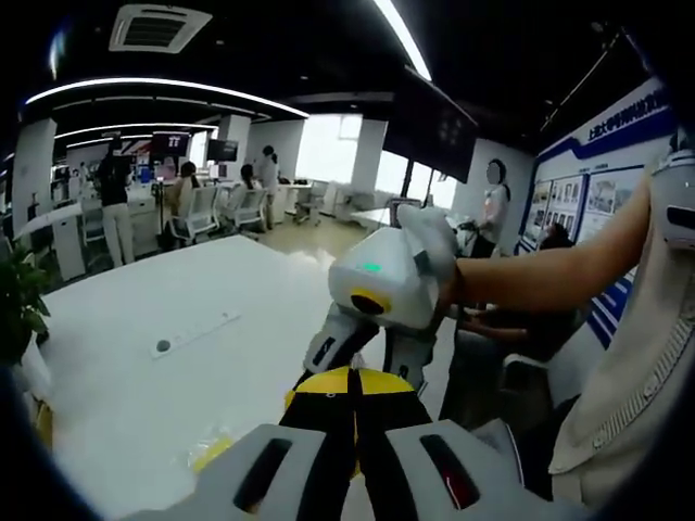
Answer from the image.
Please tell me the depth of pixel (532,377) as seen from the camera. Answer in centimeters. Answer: 74.4 centimeters
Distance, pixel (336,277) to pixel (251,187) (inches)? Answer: 122.0 inches
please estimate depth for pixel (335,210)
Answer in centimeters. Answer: 501.2 centimeters
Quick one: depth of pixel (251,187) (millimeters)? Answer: 2757 millimeters
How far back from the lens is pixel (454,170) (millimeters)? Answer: 950 millimeters
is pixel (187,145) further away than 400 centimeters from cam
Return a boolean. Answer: False
